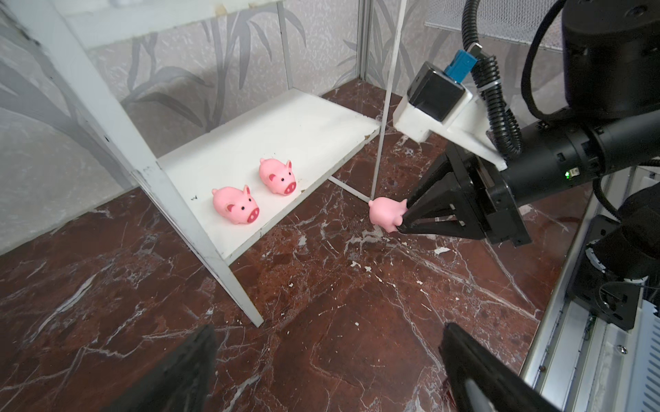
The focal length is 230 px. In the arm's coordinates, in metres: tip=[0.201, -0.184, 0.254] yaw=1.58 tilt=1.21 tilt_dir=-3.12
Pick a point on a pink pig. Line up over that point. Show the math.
Pink pig: at (385, 214)
Going straight down, the gripper lands at: (334, 399)
Offset right in the image ~ 0.061 m
Offset up in the image ~ 0.137 m
Image right, in the arm's axes = (cos(yaw), sin(yaw)) = (cos(1.58), sin(1.58)) = (-0.009, 1.000)
Image up, in the arm's axes = (-sin(yaw), cos(yaw)) = (-1.000, -0.009)
Move = offset right * image right + offset up * image up = 0.061 * (-0.009, 1.000) + 0.137 * (-1.000, -0.009) = (-0.138, 0.060) m
Target = tip + move = (0.201, -0.184) + (-0.138, 0.060) = (0.063, -0.124) m
Distance to move = sqrt((-0.138)**2 + 0.060**2) = 0.150 m
Lined up to begin with (within 0.02 m)? 0.150 >= 0.02, so no
